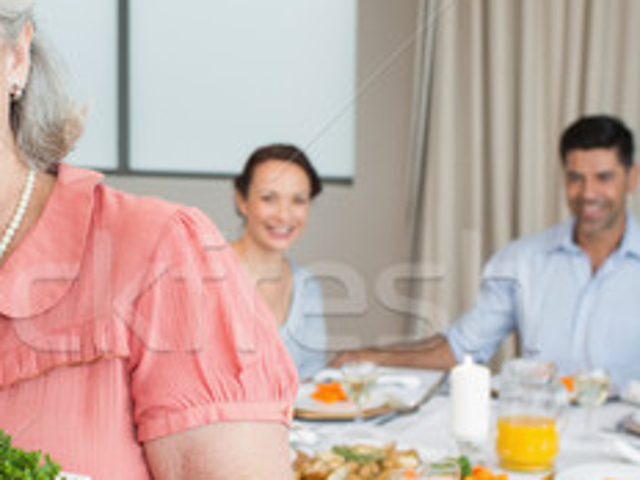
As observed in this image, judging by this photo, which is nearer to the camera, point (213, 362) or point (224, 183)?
point (213, 362)

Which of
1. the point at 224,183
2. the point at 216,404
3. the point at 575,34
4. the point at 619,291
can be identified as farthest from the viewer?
the point at 224,183

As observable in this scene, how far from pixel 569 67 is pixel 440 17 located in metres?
0.65

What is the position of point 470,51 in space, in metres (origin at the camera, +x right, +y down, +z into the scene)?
(0.68, -0.86, 6.47)

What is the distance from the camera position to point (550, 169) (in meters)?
6.35

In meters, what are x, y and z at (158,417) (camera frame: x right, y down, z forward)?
(-0.17, 0.18, 1.41)

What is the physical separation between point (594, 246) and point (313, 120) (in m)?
2.53

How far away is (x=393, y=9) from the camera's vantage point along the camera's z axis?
6.71 m

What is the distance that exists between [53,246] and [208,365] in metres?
0.24

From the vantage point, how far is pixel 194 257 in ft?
4.82

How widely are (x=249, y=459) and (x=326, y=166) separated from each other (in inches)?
227

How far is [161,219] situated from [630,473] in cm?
214

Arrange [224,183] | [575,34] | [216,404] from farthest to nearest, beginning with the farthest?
[224,183] → [575,34] → [216,404]

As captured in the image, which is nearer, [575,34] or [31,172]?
[31,172]

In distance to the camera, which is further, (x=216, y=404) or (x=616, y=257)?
(x=616, y=257)

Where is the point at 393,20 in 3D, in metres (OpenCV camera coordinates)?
(0.34, -1.04, 6.71)

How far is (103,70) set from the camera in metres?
7.69

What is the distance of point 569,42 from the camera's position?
6.24 metres

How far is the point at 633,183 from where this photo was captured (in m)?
4.93

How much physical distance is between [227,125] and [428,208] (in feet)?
4.54

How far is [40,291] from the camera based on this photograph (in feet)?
4.82

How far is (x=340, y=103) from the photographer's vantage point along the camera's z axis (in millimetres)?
7059

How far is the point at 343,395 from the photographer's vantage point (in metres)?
4.02
